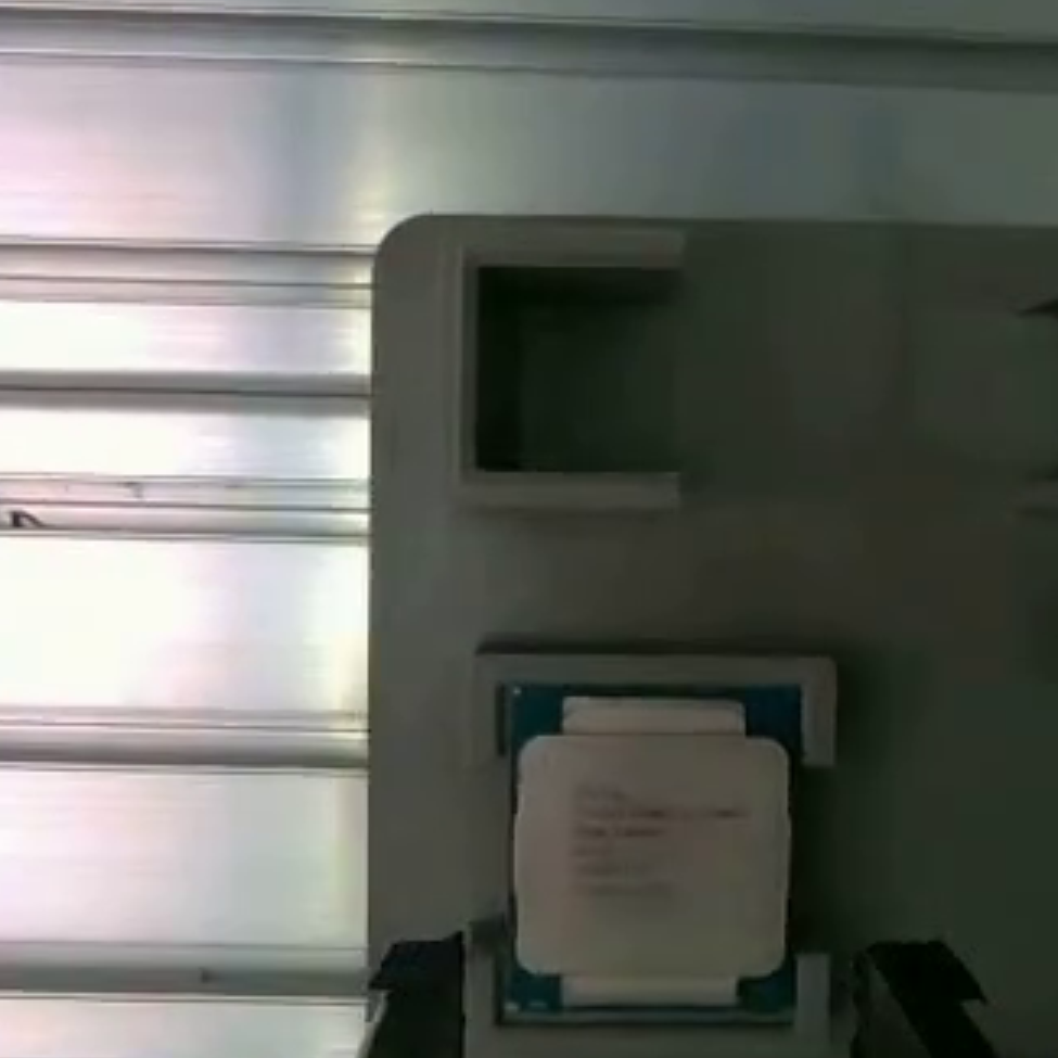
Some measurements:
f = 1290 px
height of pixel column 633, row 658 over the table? About 0.7 inches.
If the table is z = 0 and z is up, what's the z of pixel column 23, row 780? About 0.0 inches.
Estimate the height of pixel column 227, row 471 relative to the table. About 0.0 inches.
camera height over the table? About 8.6 inches.
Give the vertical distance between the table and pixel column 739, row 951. About 0.7 inches.
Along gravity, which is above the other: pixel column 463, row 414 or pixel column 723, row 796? Pixel column 463, row 414.
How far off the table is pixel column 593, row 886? About 0.8 inches.
